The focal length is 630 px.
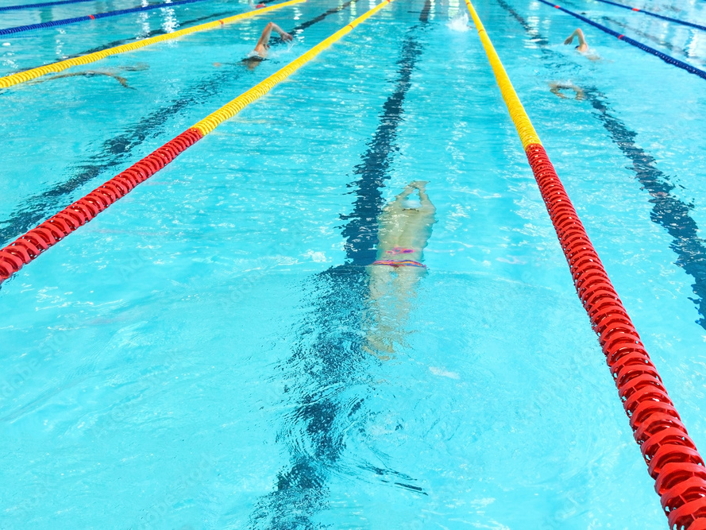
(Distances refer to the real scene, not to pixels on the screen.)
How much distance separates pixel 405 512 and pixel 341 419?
0.35 meters

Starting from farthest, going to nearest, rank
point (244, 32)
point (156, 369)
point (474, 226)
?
point (244, 32)
point (474, 226)
point (156, 369)

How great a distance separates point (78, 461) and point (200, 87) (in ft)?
15.3

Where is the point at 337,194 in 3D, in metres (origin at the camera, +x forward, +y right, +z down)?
(3.55, -0.09, -0.40)

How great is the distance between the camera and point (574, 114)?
520 centimetres

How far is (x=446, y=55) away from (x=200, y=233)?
17.7ft

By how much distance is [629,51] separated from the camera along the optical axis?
804 centimetres

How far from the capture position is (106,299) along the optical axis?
2.52 m

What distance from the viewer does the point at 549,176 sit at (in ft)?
11.8

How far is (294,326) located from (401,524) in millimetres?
903

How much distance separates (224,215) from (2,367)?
1.38m

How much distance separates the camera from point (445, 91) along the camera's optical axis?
5.80 meters

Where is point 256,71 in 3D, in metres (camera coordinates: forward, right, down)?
(6.50, -0.99, -2.00)

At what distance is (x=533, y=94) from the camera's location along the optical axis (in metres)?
5.80

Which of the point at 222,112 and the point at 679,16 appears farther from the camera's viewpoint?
the point at 679,16

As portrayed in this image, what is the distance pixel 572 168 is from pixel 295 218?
1885 mm

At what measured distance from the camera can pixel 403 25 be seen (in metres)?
9.78

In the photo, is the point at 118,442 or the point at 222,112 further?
the point at 222,112

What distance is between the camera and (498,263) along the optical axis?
9.48 feet

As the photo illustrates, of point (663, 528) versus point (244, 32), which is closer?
point (663, 528)

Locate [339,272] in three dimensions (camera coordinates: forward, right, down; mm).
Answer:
(2712, -58, 34)

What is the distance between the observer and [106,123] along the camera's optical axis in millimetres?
4609

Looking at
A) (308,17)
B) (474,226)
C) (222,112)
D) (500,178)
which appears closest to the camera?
(474,226)
